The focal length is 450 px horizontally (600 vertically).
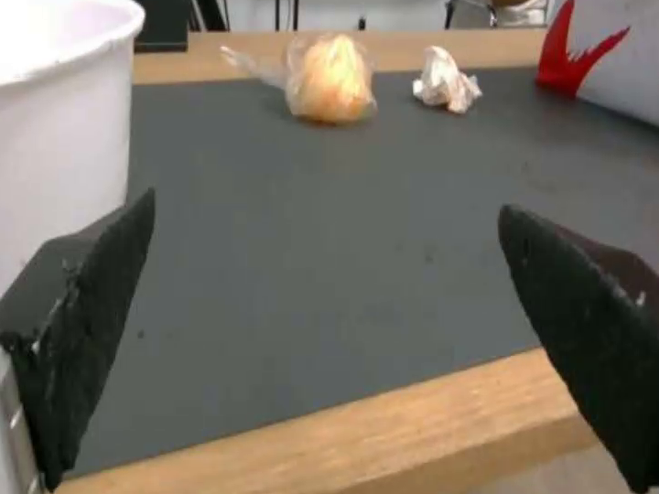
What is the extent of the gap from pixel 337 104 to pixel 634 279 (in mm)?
340

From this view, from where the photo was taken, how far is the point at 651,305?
0.09 metres

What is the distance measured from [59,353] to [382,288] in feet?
0.62

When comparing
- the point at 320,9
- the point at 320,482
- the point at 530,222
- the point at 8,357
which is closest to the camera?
the point at 8,357

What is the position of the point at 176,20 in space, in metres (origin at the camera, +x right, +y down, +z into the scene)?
(-0.212, -0.234, 0.584)

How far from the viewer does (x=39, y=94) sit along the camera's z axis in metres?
0.18

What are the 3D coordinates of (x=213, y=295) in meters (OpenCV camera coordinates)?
(-0.062, 0.019, 0.231)

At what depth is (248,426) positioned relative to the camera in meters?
0.18

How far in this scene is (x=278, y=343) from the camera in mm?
212

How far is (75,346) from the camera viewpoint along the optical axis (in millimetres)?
86

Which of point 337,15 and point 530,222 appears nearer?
point 530,222

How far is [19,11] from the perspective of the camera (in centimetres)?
31.1

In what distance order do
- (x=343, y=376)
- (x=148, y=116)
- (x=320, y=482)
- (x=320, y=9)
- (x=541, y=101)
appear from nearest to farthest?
1. (x=320, y=482)
2. (x=343, y=376)
3. (x=148, y=116)
4. (x=541, y=101)
5. (x=320, y=9)

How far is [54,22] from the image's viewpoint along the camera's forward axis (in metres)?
0.31

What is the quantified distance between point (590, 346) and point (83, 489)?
15.9 cm

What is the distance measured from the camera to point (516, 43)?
808 mm

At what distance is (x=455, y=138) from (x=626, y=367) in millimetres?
354

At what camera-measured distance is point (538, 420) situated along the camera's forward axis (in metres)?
0.20

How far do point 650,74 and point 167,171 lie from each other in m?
0.47

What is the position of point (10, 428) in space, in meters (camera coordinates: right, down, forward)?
(-0.052, 0.022, 0.068)

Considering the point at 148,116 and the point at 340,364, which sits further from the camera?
the point at 148,116

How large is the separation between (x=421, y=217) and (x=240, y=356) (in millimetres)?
159

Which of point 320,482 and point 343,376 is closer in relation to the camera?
point 320,482
